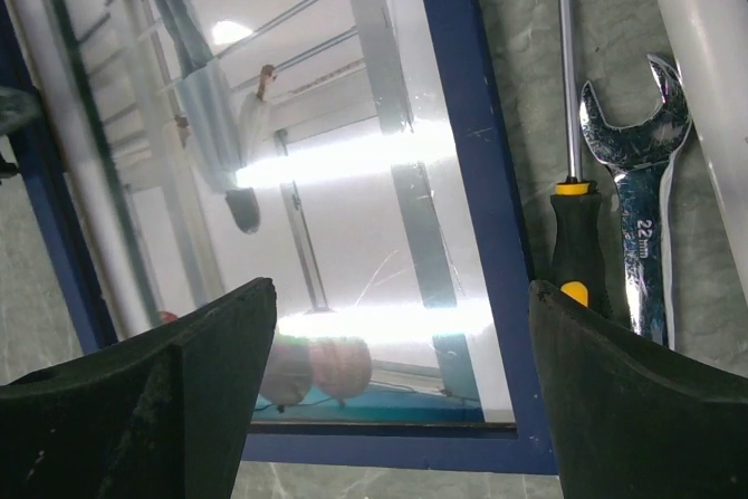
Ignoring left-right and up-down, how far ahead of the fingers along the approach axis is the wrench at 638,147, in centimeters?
About 7.3 centimeters along the axis.

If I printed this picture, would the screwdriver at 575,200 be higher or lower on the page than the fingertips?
The screwdriver at 575,200 is higher in the picture.

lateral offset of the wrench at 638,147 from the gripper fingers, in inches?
Best guess: 3.8 inches to the right.

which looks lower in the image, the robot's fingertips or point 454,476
Point 454,476 is lower in the image.

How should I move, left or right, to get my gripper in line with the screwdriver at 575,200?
The screwdriver at 575,200? right.

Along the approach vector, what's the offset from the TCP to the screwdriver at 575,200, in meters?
Estimated 0.060 meters.

